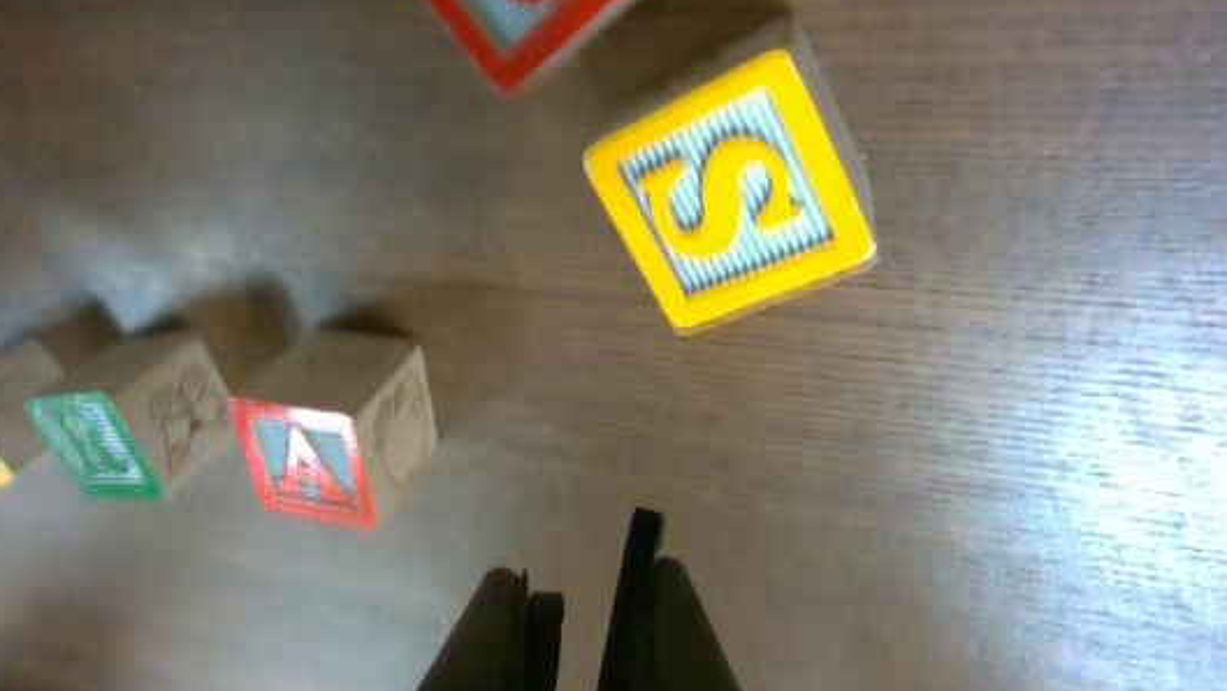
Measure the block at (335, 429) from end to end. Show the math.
Real span ≈ 4.4 cm
Edges: (319, 335), (353, 527)
Span in pixels = √((353 − 319)² + (527 − 335)²) = 195 px
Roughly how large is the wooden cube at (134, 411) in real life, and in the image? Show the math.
Real span ≈ 3.9 cm
Edges: (102, 355), (178, 488)
Span in pixels = √((178 − 102)² + (488 − 355)²) = 153 px
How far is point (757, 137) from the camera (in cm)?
9.7
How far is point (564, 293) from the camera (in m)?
0.15
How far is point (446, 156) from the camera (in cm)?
14.6
